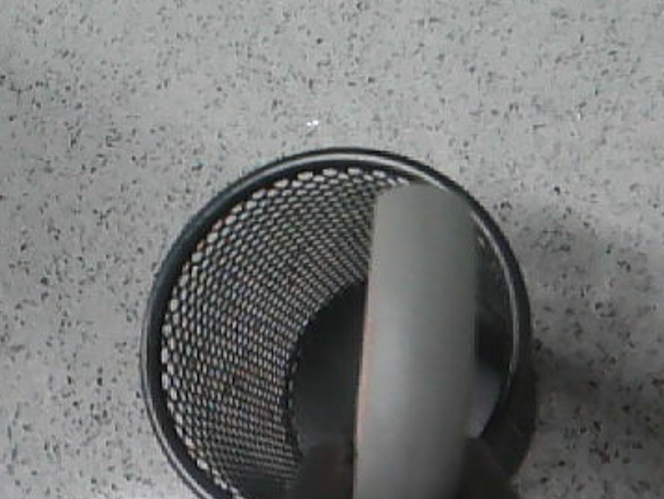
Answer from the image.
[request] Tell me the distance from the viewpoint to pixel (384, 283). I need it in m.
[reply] 0.090 m
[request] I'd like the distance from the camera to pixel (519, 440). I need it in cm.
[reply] 26.5 cm
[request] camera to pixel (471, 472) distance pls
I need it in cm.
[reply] 10.2 cm
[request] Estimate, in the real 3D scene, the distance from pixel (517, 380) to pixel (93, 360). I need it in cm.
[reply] 18.1 cm
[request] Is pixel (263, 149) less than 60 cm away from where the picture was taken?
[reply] Yes
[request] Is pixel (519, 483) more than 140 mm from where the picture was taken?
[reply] Yes
